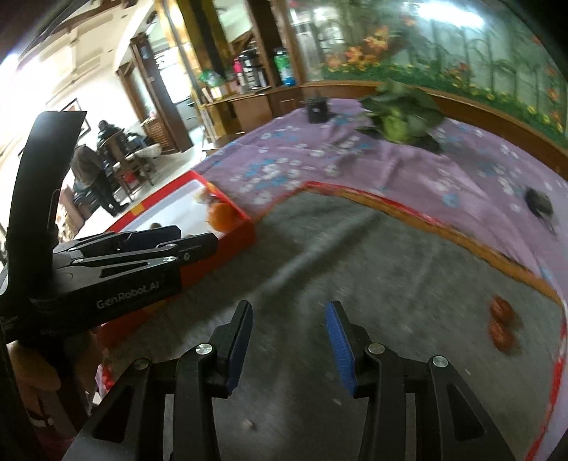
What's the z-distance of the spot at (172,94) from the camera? approximately 2874 mm
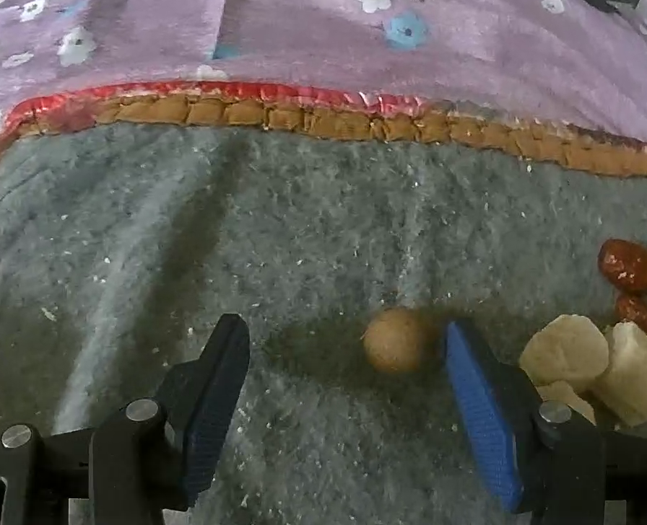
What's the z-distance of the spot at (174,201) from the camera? approximately 144 mm
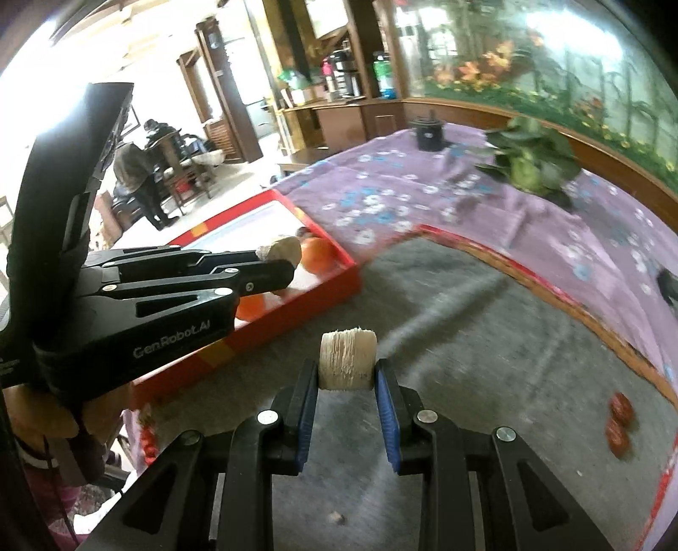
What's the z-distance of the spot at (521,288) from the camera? approximately 192 mm
